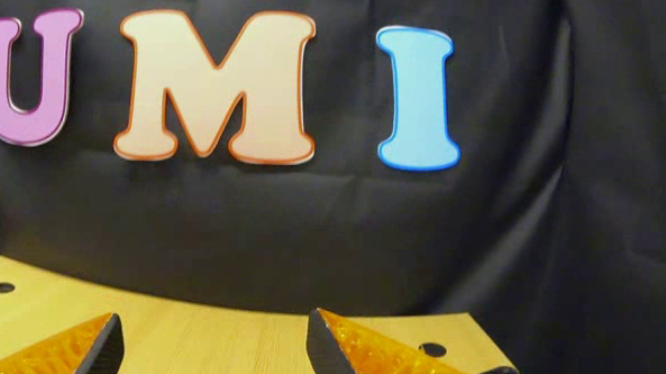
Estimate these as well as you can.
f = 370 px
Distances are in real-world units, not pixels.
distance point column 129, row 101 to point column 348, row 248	50cm
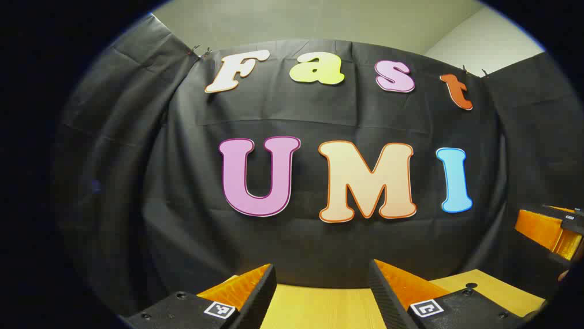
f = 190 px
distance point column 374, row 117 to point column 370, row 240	49cm
